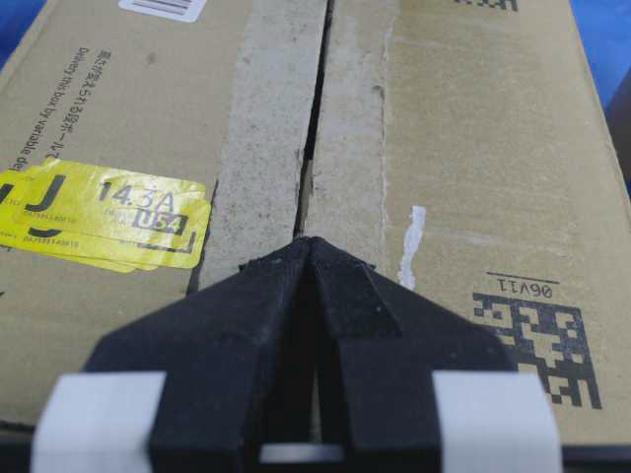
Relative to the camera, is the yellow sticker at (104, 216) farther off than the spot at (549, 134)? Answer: no
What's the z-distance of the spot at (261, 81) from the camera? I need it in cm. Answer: ~23.7 centimetres
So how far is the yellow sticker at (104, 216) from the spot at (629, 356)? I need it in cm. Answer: ~15.9 centimetres
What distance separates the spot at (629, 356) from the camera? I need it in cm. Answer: ~18.0 centimetres
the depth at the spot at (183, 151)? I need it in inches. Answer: ~8.2 inches
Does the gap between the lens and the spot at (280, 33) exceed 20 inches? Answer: no
